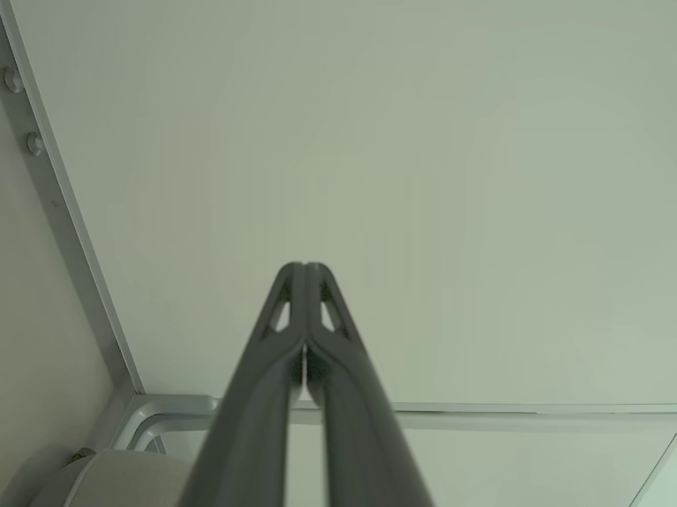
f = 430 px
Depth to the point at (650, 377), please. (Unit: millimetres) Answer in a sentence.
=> From the look of it, the point at (650, 377) is 796 mm from the camera.
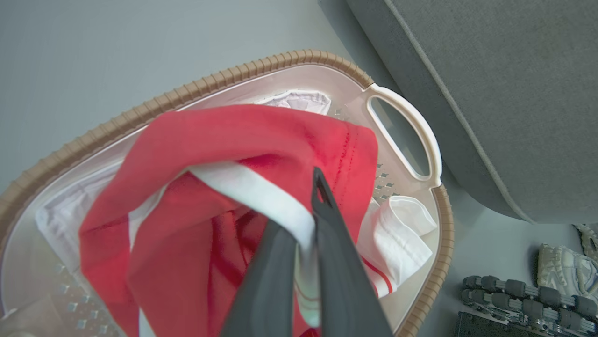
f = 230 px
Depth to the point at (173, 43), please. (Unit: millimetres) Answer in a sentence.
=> From the look of it, the point at (173, 43) is 282 mm from the camera.
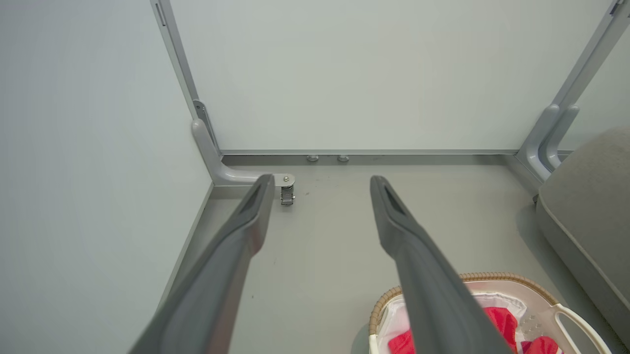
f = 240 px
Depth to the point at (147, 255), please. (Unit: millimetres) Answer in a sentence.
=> From the look of it, the point at (147, 255) is 368 mm from the camera.
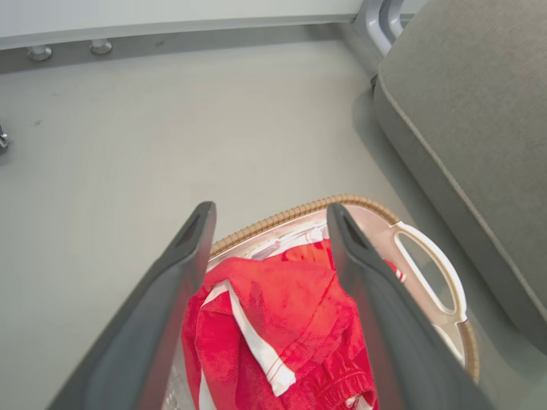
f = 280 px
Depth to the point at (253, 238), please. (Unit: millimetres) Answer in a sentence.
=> From the look of it, the point at (253, 238) is 275 mm from the camera.
